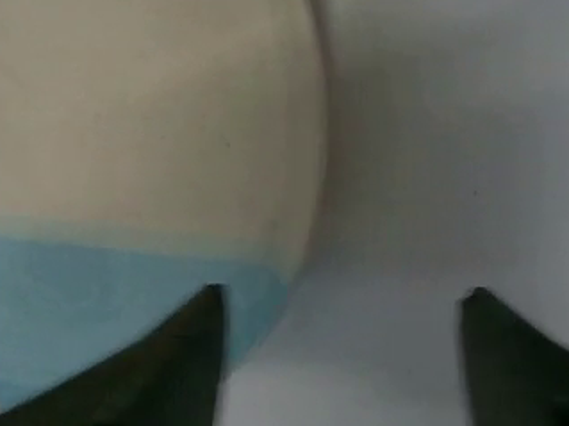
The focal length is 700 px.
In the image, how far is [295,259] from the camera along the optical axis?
0.178m

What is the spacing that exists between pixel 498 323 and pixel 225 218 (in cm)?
8.4

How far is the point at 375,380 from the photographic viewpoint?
19.3cm

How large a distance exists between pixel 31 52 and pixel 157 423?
11.5 cm

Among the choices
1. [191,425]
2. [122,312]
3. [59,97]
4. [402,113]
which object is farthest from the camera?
[122,312]

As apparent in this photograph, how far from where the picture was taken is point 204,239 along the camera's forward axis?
185 millimetres

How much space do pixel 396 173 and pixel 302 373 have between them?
0.228ft

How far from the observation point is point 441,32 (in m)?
0.146

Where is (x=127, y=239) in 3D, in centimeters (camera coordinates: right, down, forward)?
(-4.2, 0.7, 19.4)

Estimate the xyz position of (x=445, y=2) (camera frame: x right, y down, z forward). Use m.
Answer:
(0.034, -0.044, 0.143)

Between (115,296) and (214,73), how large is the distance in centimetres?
7.6

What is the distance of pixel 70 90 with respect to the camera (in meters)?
0.179

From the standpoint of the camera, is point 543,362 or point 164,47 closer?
point 543,362

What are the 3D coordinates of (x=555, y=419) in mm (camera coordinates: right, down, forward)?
(32, 24, 80)

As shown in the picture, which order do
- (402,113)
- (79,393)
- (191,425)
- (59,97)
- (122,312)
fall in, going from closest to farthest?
(79,393)
(191,425)
(402,113)
(59,97)
(122,312)

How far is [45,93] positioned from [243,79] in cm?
5.5

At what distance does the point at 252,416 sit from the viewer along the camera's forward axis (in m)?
0.215

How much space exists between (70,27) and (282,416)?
0.123m

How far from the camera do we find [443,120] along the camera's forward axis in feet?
0.505

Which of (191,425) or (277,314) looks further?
(277,314)

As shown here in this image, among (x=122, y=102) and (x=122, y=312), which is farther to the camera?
(x=122, y=312)

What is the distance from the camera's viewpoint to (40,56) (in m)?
0.178

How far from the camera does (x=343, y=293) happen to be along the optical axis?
184 mm
